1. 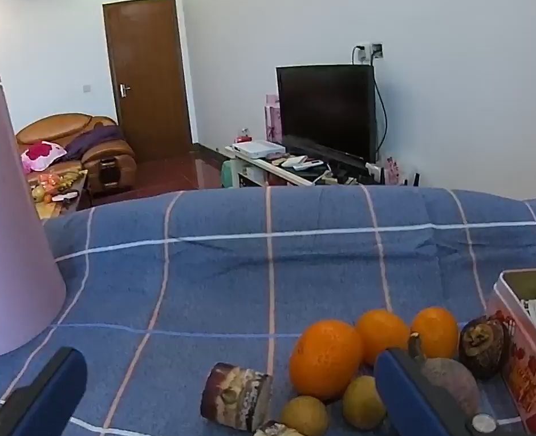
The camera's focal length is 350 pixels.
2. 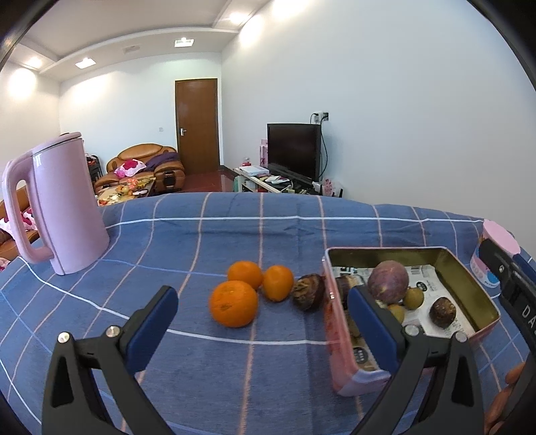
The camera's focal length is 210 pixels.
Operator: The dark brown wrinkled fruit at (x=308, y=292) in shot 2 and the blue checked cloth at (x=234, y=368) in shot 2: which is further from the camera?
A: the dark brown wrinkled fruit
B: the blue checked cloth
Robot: A
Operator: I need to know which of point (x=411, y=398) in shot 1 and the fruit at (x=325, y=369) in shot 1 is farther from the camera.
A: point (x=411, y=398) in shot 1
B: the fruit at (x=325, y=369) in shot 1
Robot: B
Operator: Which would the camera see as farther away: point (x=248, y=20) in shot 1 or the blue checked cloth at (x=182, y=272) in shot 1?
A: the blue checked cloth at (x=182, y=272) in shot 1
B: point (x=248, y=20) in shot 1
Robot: B
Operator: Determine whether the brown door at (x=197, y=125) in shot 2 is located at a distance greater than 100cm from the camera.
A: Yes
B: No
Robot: A
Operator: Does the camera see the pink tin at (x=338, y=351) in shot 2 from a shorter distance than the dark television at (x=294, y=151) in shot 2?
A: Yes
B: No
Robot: A
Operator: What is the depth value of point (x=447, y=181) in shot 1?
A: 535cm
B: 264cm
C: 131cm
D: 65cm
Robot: C
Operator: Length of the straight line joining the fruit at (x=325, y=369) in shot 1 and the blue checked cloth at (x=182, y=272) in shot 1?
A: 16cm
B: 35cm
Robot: A
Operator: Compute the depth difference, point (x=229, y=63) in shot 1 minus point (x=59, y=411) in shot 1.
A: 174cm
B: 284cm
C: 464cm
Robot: B
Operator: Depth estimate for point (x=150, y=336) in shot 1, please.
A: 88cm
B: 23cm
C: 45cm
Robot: B
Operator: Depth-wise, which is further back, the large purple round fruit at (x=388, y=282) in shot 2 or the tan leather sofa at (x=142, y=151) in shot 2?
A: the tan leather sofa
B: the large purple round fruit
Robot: A
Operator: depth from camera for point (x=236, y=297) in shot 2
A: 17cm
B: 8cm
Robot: A
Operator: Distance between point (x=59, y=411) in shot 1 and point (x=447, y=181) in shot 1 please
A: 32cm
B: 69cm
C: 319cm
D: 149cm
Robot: D
